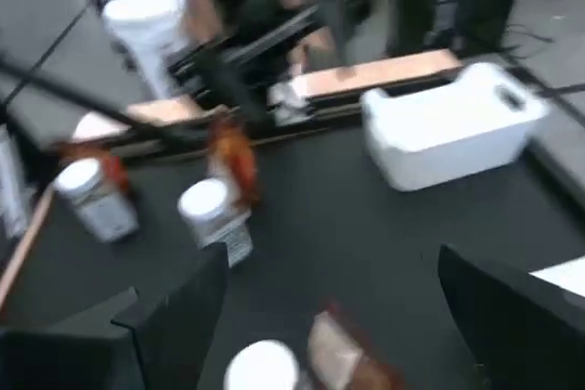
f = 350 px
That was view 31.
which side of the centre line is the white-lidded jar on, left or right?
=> Left
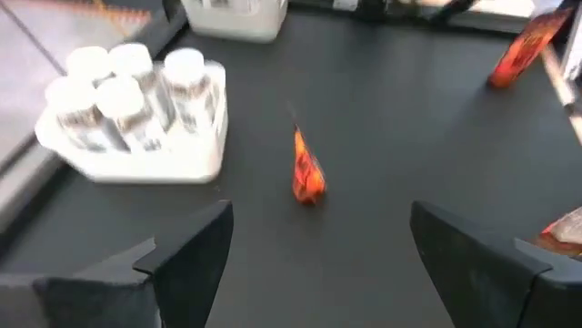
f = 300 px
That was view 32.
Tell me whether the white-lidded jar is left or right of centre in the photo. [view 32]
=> Left
